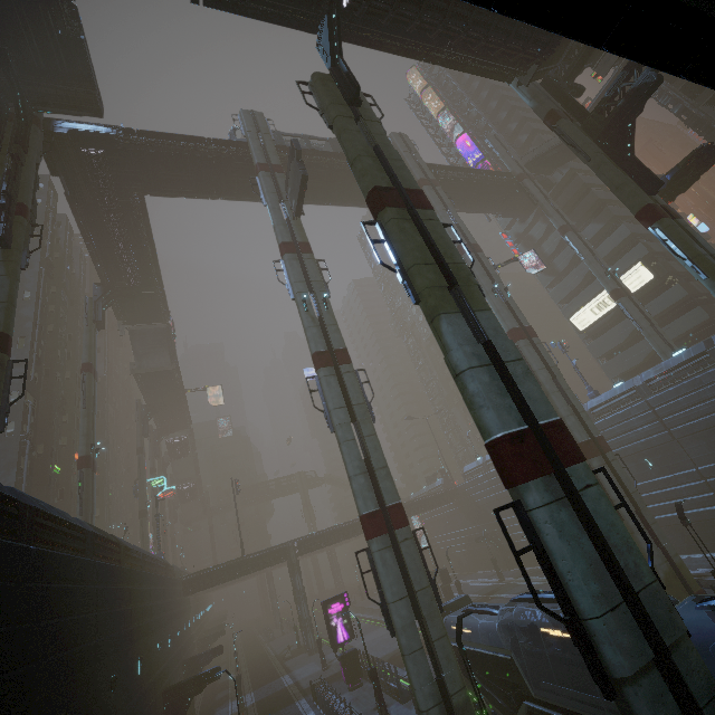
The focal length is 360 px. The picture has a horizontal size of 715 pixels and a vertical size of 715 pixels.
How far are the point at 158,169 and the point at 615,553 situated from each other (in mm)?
37768

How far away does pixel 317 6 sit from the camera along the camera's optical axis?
15.4m

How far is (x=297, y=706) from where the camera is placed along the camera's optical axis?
90.2 feet

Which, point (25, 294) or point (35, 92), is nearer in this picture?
point (35, 92)

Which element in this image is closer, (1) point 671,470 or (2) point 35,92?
(2) point 35,92

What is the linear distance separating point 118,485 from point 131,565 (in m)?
53.7

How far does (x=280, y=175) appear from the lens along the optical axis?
28.5 metres

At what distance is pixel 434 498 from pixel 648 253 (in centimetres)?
4153

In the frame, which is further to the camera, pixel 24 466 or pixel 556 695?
pixel 24 466

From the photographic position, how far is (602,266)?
36125 millimetres

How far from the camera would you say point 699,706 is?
6.38 m

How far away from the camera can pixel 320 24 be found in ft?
51.5

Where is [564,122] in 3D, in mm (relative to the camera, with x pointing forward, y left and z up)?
(21609, -12527, 14215)

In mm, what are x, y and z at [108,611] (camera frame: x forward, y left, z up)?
(15586, 10837, -11081)

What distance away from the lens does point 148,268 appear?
1521 inches

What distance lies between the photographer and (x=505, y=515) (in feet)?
156

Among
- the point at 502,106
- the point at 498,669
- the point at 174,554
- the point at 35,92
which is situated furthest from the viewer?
the point at 174,554

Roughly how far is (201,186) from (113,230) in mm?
9195

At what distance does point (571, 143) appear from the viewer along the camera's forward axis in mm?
21062

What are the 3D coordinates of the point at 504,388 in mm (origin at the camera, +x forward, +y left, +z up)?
(9000, -3698, -773)

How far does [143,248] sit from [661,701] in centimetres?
4415

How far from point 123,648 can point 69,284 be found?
161 ft

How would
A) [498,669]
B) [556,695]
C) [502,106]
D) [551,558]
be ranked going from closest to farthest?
1. [551,558]
2. [556,695]
3. [498,669]
4. [502,106]
